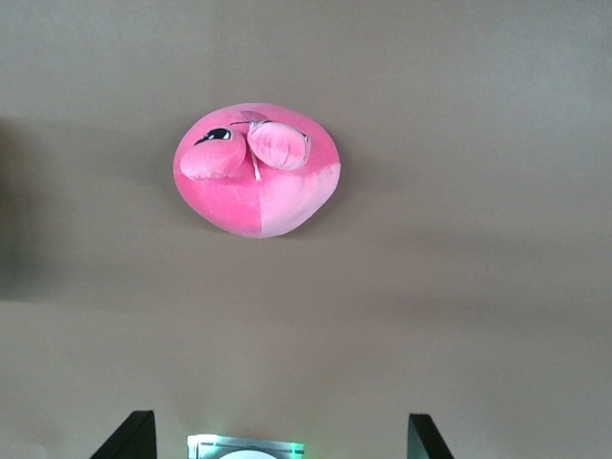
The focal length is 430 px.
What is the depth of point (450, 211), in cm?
58.3
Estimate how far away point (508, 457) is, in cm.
74.0
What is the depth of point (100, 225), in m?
0.583
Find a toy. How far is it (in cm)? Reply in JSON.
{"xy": [257, 165], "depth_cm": 40.6}
